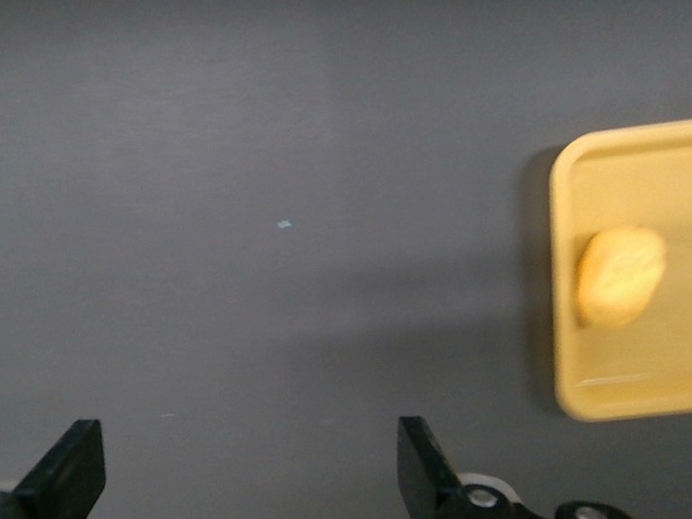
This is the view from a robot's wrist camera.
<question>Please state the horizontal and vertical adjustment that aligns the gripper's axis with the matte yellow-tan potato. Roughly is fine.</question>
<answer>Right 29cm / up 4cm.</answer>
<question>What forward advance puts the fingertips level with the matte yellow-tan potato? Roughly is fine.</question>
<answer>26cm.</answer>
